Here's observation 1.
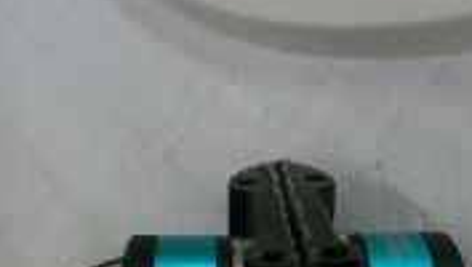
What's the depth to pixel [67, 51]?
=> about 0.160 metres
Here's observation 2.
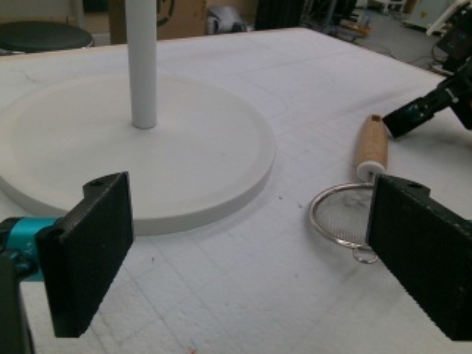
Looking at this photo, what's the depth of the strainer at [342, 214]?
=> about 0.221 metres
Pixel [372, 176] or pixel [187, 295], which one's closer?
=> pixel [187, 295]
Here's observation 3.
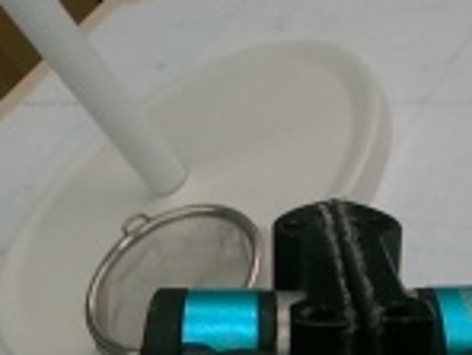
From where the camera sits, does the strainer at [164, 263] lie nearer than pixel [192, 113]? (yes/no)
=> yes
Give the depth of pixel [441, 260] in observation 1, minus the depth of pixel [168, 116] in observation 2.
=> -0.192 metres
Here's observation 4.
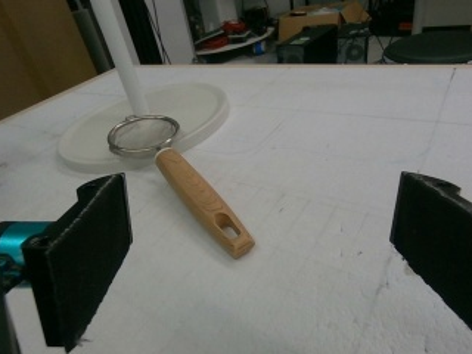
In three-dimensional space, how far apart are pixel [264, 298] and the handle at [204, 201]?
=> about 0.075 metres
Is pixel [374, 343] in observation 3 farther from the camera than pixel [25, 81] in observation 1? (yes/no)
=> no
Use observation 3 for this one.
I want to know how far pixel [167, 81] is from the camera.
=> about 0.456 metres
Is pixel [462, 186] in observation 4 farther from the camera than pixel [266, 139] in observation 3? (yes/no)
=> no
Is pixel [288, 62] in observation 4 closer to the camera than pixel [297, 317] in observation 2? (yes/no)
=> no
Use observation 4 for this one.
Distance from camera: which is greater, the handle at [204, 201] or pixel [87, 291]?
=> the handle at [204, 201]
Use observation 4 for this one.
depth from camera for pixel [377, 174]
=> about 0.231 metres
